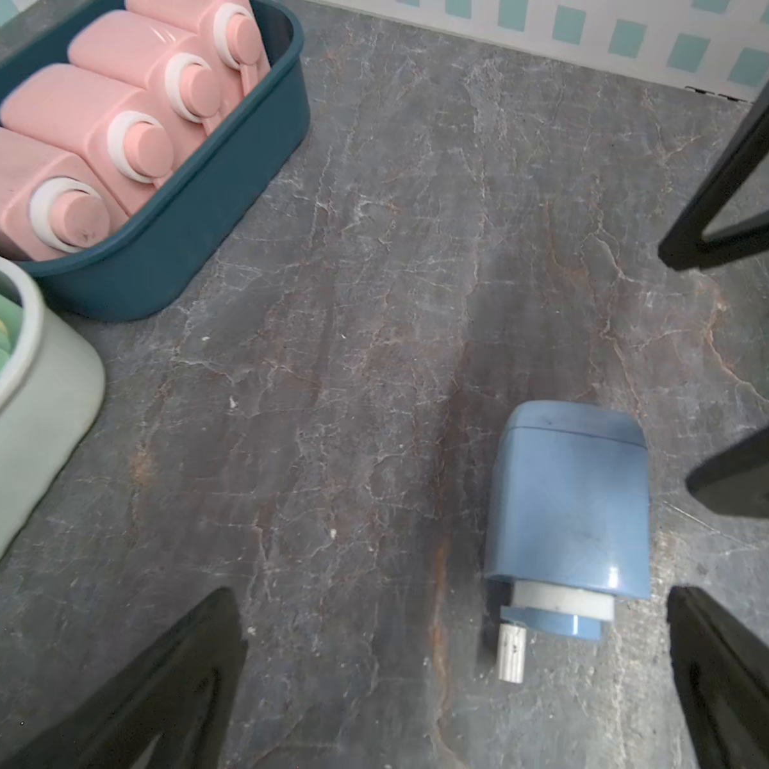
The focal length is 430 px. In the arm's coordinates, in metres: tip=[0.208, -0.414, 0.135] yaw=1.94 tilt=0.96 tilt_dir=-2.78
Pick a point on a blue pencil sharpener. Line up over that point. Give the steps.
Blue pencil sharpener: at (568, 500)
Where the gripper would land: (448, 615)
Offset right in the picture ≈ 0.042 m
Offset up in the picture ≈ 0.034 m
Picture right, in the arm's axes = (cos(yaw), sin(yaw)) = (cos(1.94), sin(1.94)) = (-0.361, 0.933)
Picture up, in the arm's axes = (-sin(yaw), cos(yaw)) = (-0.933, -0.361)
Move = offset right · picture right + offset up · picture up = 0.042 · (-0.361, 0.933) + 0.034 · (-0.933, -0.361) = (-0.047, 0.027) m
Goal = tip + move = (0.208, -0.414) + (-0.047, 0.027) = (0.161, -0.387) m
Length of the move = √((-0.047)² + 0.027²) = 0.054 m
Lined up before the move (within 0.02 m)? 0.054 ≥ 0.02, so no
